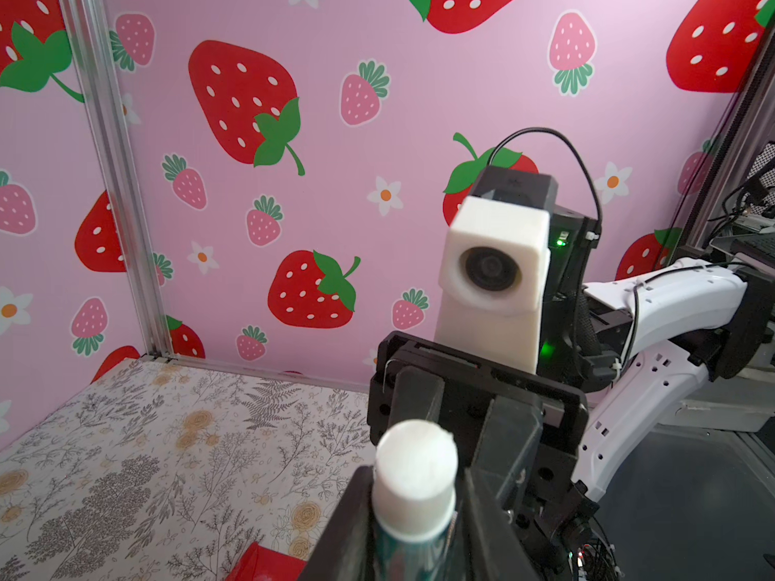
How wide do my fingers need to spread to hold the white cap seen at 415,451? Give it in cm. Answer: 1.6
